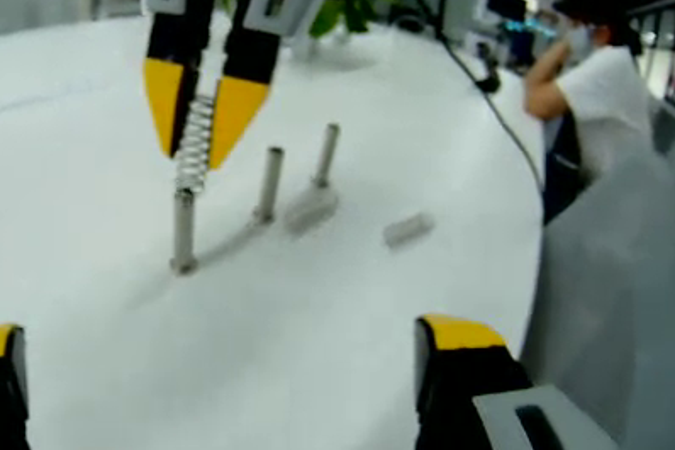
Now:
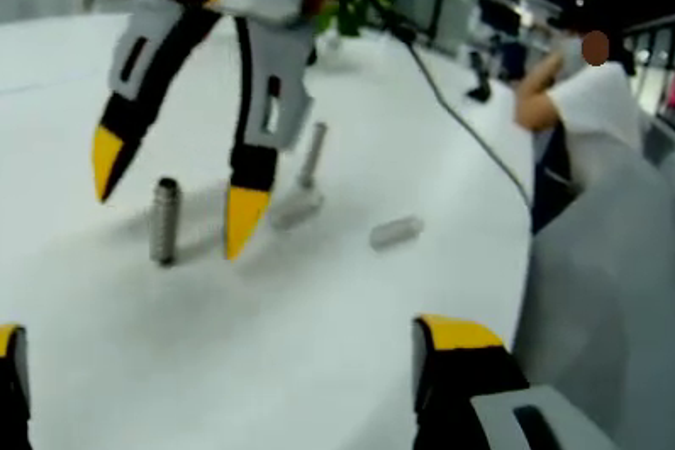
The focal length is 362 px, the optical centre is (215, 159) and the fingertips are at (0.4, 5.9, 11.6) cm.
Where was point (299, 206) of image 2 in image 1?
[314, 207]
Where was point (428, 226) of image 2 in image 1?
[440, 222]
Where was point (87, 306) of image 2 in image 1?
[103, 314]
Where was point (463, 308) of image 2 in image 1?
[472, 307]
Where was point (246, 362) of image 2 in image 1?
[260, 364]
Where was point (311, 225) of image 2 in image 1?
[325, 225]
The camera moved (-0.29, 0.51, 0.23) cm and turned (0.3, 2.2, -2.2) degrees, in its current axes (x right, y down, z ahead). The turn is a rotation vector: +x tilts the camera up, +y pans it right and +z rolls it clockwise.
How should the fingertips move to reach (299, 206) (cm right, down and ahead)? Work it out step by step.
Same point in image 1: (314, 207)
Lens distortion: small
Without the rotation = (314, 207) rotated by (-0.3, -2.2, 2.2) degrees = (297, 212)
Shift in y = 212 − 206 = 6 px, too small to triangulate
Estimated depth ≈ 28.2 cm
Right of the camera ≈ 6.7 cm
Down from the camera ≈ 3.7 cm
From the fingertips = (right, down, depth) − fingertips = (6.7, 3.7, 28.2) − (0.4, 5.9, 11.6) = (6.3, -2.2, 16.6) cm
Is that point where the fingertips would close? no
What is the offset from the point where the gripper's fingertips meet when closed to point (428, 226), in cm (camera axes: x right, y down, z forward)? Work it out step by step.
Same point in image 1: (440, 222)
Lens distortion: too large to triangulate
Estimated depth ≈ 27.6 cm
Right of the camera ≈ 18.8 cm
Down from the camera ≈ 5.9 cm
From the fingertips = (right, down, depth) − fingertips = (18.8, 5.9, 27.6) − (0.4, 5.9, 11.6) = (18.4, 0.0, 16.0) cm
Is that point where the fingertips would close? no
